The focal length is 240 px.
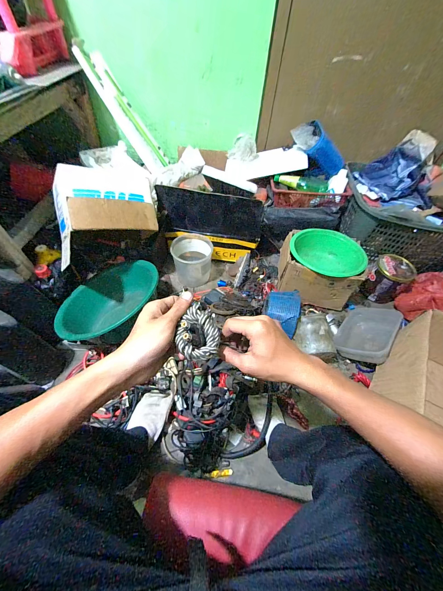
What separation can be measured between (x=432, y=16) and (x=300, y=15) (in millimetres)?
424

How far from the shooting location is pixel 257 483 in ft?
2.114

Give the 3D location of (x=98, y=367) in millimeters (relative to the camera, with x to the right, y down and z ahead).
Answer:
(-137, 80, 264)

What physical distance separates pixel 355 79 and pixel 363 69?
1.32 inches

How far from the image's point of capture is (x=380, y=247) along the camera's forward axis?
0.996 meters

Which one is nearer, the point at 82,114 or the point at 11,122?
the point at 11,122

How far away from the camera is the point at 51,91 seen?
76.8 centimetres

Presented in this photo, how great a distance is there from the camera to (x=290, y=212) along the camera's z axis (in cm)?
102.8

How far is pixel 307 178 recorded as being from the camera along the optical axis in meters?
0.996

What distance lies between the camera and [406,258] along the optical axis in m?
1.000

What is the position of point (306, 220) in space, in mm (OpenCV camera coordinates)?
(381, -333, 1056)

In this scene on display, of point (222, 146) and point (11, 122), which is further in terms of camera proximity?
point (222, 146)

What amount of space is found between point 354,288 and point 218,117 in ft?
2.943

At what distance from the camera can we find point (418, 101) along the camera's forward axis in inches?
37.02

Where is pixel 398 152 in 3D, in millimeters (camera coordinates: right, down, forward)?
(791, -637, 1054)

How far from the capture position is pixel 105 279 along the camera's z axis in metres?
0.933

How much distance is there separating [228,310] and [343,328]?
0.460 metres

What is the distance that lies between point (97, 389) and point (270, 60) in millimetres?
1179

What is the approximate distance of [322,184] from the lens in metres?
0.995

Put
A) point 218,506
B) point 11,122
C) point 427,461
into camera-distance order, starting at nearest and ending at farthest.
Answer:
point 427,461, point 218,506, point 11,122

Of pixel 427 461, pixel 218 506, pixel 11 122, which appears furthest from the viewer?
pixel 11 122

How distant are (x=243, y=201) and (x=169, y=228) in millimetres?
324

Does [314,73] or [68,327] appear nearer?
[68,327]
